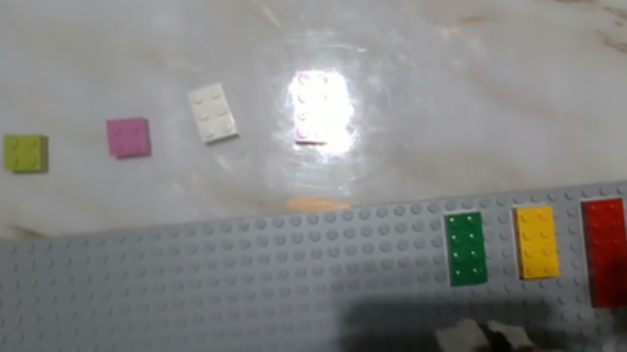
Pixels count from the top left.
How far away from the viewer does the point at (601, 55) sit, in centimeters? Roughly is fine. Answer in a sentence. The z-distance from the camera to the point at (601, 55) is 32 centimeters.
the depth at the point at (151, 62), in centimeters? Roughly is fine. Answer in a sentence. Along the camera's viewing axis, the point at (151, 62) is 32 centimeters out.
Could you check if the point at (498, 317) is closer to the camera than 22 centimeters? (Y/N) N
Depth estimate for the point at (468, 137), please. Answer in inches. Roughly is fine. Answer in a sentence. The camera sees the point at (468, 137) at a depth of 12 inches.
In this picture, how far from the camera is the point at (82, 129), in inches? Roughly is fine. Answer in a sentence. Relative to the camera, the point at (82, 129) sits at a depth of 13 inches.
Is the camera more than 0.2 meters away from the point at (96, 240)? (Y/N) Y
